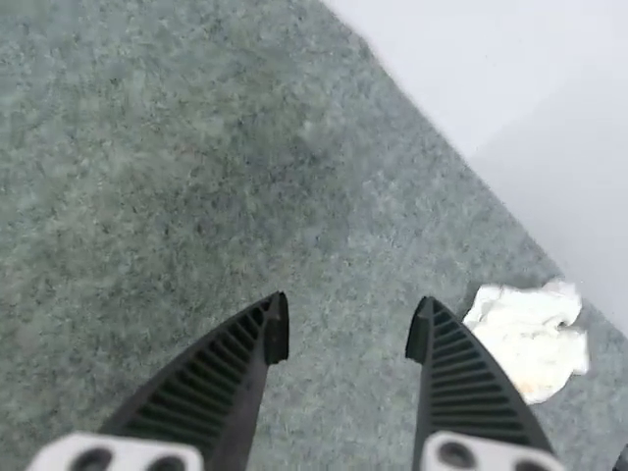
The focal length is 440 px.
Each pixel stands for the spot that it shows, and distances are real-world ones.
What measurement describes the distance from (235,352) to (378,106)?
0.701ft

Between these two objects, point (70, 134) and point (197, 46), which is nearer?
point (70, 134)

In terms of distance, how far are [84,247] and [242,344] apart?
136 millimetres

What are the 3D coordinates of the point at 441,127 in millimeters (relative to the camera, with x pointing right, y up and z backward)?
(77, 71, -289)

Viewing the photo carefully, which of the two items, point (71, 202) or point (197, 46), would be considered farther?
point (197, 46)

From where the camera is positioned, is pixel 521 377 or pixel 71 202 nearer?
pixel 71 202

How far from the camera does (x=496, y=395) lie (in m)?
0.089

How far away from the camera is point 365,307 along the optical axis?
24.3 centimetres

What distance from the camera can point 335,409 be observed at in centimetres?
22.4

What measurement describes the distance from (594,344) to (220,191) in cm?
24.9

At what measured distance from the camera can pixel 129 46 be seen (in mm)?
245

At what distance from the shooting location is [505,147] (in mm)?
268

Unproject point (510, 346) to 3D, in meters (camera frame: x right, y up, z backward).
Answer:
(0.105, -0.062, -0.249)

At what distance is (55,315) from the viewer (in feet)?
0.652

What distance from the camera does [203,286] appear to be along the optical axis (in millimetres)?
221

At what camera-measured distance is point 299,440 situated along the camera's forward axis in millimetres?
215

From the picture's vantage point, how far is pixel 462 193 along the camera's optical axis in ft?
0.927

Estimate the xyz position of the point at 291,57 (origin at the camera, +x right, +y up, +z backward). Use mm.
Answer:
(-19, 110, -273)

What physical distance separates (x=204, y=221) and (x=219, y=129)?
5.4 centimetres

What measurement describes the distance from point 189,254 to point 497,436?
17.5cm

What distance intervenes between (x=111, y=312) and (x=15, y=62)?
13.9 centimetres
